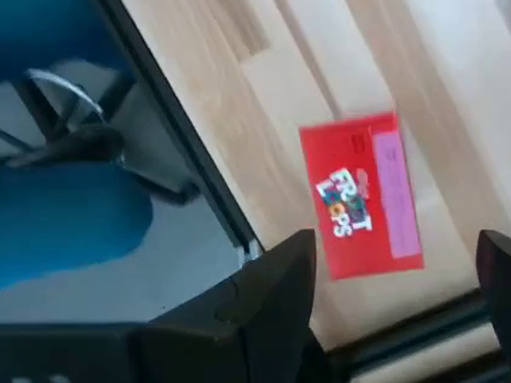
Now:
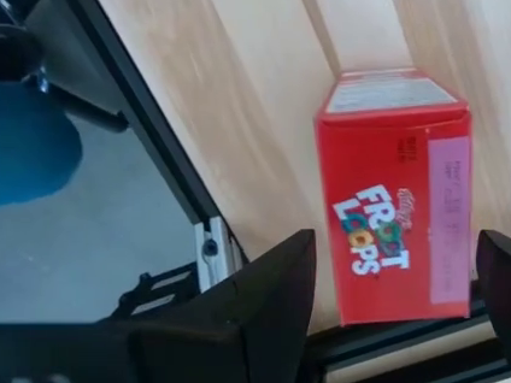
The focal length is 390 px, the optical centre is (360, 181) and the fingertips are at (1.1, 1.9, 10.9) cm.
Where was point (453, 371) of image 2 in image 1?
[469, 376]
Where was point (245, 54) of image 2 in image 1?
[270, 111]
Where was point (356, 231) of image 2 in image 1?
[333, 204]
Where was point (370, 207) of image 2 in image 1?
[340, 185]
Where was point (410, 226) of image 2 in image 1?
[368, 197]
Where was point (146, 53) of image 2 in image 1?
[203, 120]
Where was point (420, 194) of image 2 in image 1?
[371, 173]
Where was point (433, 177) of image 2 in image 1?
[378, 160]
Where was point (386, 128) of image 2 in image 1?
[342, 129]
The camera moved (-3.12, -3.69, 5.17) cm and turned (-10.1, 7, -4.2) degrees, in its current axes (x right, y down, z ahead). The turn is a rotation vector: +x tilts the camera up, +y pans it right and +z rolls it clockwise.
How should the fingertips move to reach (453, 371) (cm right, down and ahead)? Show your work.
Match in image 1: (469, 376)
Lens distortion: small
With the camera's turn undone = (469, 376) rotated by (10.1, -7, 4.2) degrees = (403, 298)
Parallax in y = 298 - 371 = -73 px
Pixels from centre = 298 - 181 = 117 px
Depth = (focal length × move down - pixels from centre × move ahead) / parallax = (390 × (-3.69) - 117 × 5.17) / (-73) = (-1439.1 - 604.89) / (-73) = -2043.99 / (-73) = 28.0 cm
Right of the camera = (x - centre x) × depth / focal length = (453 - 360) × 28.0 / 390 = 6.7 cm
Down from the camera = (y - centre y) × depth / focal length = (371 - 181) × 28.0 / 390 = 13.6 cm
From the fingertips = (right, down, depth) - fingertips = (6.7, 13.6, 28.0) - (1.1, 1.9, 10.9) = (5.6, 11.7, 17.1) cm
Between the fingers? no
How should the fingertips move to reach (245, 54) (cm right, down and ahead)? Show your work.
Match in image 1: (270, 111)
Lens distortion: small
With the camera's turn undone = (270, 111) rotated by (10.1, -7, 4.2) degrees = (220, 24)
Parallax in y = 24 - 54 = -30 px
Pixels from centre = 24 - 181 = -157 px
Depth = (focal length × move down - pixels from centre × move ahead) / parallax = (390 × (-3.69) - (-157) × 5.17) / (-30) = (-1439.1 - (-811.69)) / (-30) = -627.41 / (-30) = 20.9 cm
Right of the camera = (x - centre x) × depth / focal length = (245 - 360) × 20.9 / 390 = -6.2 cm
Down from the camera = (y - centre y) × depth / focal length = (54 - 181) × 20.9 / 390 = -6.8 cm
From the fingertips = (right, down, depth) - fingertips = (-6.2, -6.8, 20.9) - (1.1, 1.9, 10.9) = (-7.3, -8.7, 10.0) cm
Between the fingers? no
